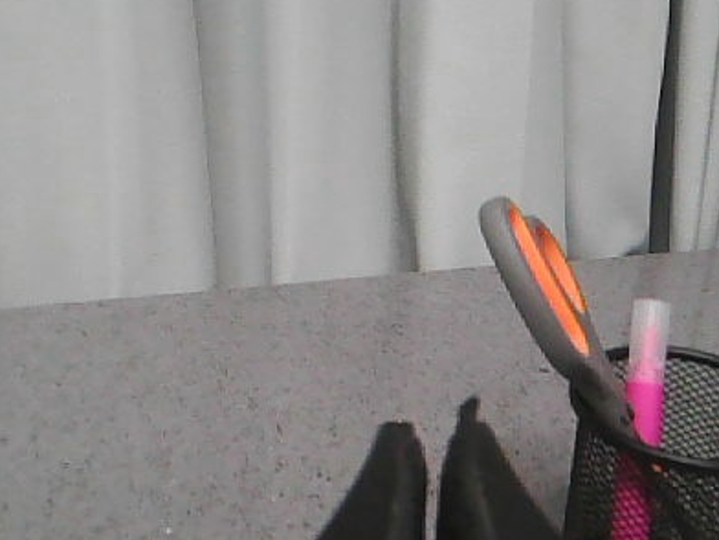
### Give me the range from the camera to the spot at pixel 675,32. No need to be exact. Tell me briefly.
It's 715 millimetres away.

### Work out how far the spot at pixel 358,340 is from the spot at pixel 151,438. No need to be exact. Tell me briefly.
Best guess: 152 millimetres.

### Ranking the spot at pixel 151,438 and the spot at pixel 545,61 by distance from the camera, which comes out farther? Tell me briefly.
The spot at pixel 545,61 is the farther one.

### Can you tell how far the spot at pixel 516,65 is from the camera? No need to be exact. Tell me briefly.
Roughly 633 millimetres from the viewpoint.

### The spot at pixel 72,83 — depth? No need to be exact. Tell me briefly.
564 millimetres from the camera.

